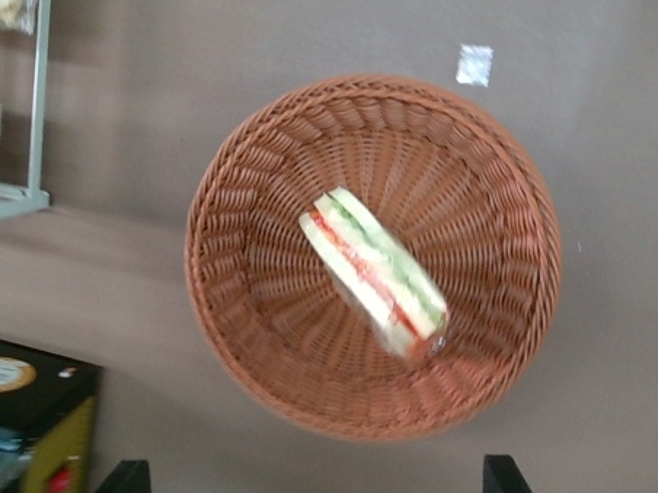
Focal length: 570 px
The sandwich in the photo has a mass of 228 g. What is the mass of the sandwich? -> 228 g
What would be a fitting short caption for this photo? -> A wrapped sandwich in a wicker basket
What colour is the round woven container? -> Reddish brown
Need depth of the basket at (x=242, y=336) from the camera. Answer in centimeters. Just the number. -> 48.7
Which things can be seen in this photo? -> A wrapped sandwich, a round wicker basket, a small silvery square, part of a black and yellowish box, part of a pale frame and two dark gripper tips are in view.
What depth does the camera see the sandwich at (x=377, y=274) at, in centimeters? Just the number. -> 40.3
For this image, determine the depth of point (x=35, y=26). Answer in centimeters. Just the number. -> 48.6
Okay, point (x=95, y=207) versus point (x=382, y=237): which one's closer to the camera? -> point (x=382, y=237)
